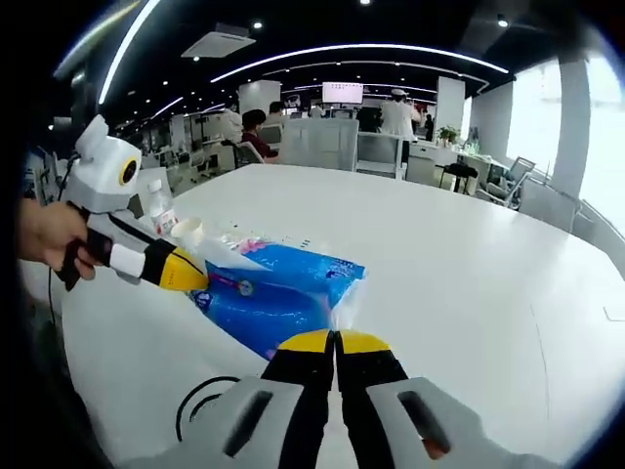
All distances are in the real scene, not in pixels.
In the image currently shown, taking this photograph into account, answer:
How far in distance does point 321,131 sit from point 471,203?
870mm

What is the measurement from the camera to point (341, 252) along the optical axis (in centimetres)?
41.4

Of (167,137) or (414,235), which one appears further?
(167,137)

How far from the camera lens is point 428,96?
4.013 meters

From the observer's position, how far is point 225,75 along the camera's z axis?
359.1cm

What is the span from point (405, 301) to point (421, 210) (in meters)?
0.391

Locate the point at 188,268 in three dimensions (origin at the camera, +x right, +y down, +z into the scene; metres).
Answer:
(-0.141, 0.030, 0.172)

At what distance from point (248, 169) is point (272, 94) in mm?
4749

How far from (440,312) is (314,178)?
2.352 ft

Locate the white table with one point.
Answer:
(469, 274)

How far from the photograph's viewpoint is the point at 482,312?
10.74 inches

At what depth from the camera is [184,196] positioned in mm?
713

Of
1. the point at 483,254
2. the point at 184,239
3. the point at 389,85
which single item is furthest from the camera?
the point at 389,85

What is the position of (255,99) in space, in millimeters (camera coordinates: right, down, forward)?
(-1828, -3456, 4041)

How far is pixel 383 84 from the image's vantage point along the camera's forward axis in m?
4.180

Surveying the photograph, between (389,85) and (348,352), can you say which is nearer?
(348,352)

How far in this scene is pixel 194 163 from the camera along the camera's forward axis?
12.302ft

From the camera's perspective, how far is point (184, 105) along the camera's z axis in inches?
145.16
